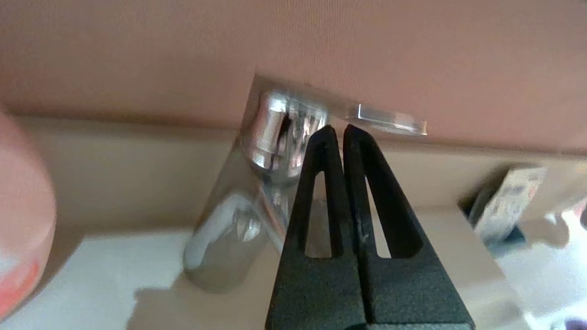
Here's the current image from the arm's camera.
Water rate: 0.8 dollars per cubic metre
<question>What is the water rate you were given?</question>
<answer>The water rate is 0.8 dollars per cubic metre.</answer>
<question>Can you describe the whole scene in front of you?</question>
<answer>The view is tilted and a bit blurry, with my black gripper reaching toward a shiny metal fixture that looks like a faucet. Behind it are a brownish wall and pale surfaces. A rounded pink object sits at the left edge, and a small dark item with a lighter face is off to the right.</answer>
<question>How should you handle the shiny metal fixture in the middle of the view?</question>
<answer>Nudge its lever gently, without forcing it.</answer>
<question>Find the distance between the spot at (216, 113) and the camera. I need it in m. Answer in JSON.</question>
<answer>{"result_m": 0.257}</answer>
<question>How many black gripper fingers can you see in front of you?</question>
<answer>There are two black gripper fingers.</answer>
